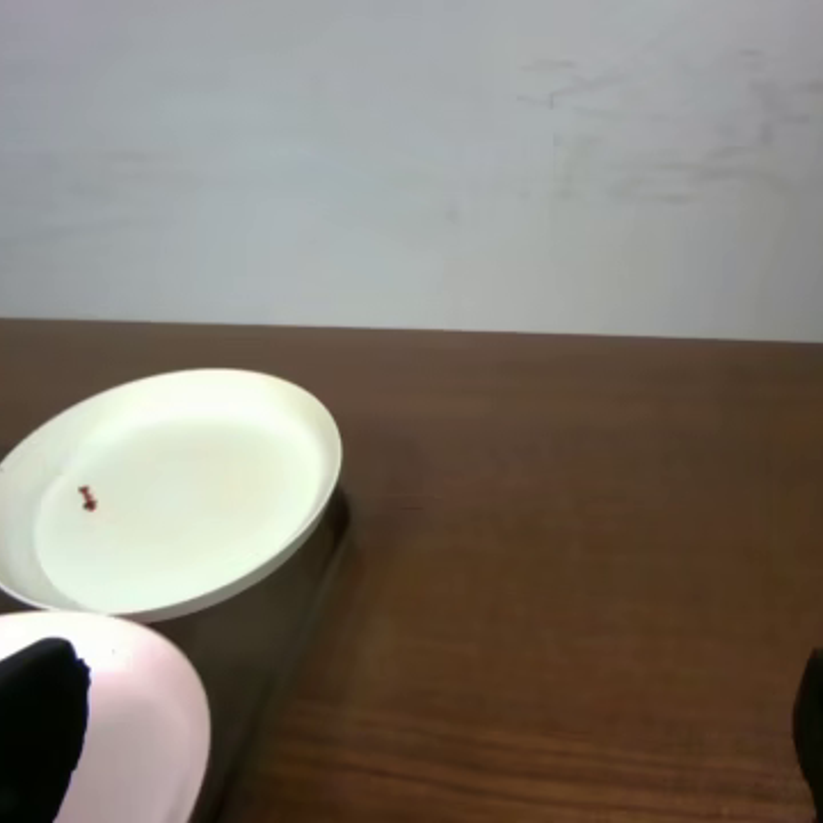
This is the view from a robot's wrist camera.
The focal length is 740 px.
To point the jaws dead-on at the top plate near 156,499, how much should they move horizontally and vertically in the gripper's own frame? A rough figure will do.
Go 16 centimeters left and 14 centimeters down.
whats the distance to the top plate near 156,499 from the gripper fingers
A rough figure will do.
I estimate 35 centimeters.
